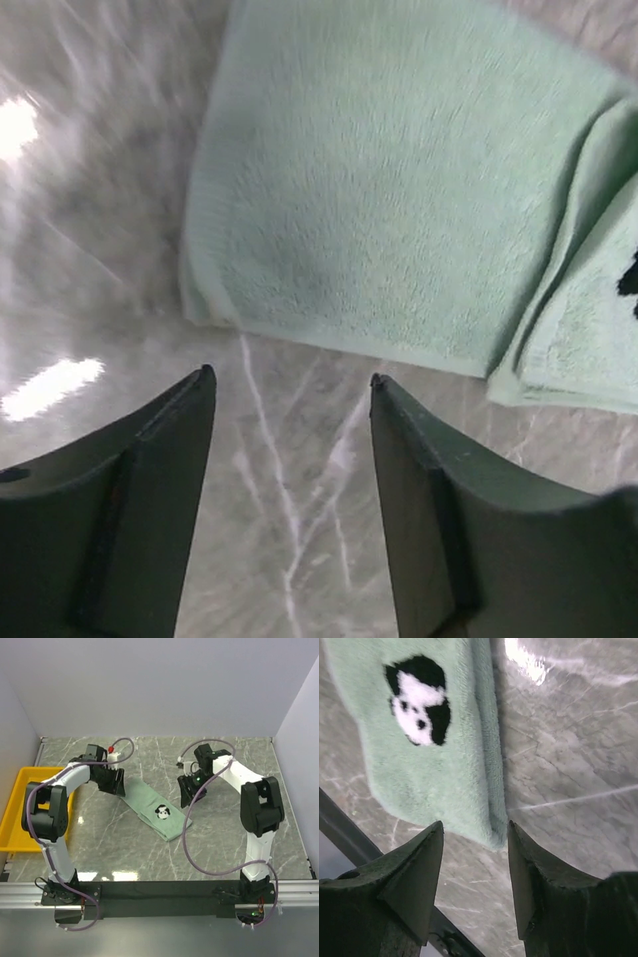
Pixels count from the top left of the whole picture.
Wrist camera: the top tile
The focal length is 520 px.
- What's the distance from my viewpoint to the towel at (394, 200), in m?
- 0.189 metres
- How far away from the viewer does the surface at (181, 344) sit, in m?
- 0.178 metres
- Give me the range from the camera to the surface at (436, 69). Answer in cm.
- 17.7 centimetres
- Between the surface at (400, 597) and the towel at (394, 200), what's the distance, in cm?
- 13.3 centimetres
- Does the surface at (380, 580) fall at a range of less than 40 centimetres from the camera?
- yes
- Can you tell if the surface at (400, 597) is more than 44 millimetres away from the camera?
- yes
